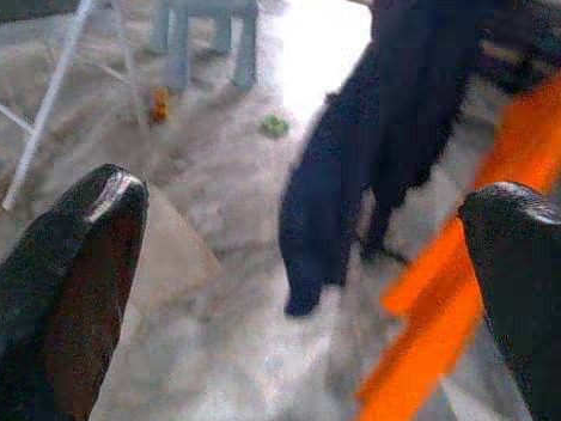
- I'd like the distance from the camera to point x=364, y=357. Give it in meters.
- Roughly 1.005 m from the viewpoint.
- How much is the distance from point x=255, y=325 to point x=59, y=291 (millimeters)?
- It's about 974 mm.
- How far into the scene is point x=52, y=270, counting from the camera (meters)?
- 0.062 m from the camera.
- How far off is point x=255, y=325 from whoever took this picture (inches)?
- Around 39.7 in.
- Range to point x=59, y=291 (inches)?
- About 2.4 in from the camera.
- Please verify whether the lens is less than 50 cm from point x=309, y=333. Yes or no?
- No
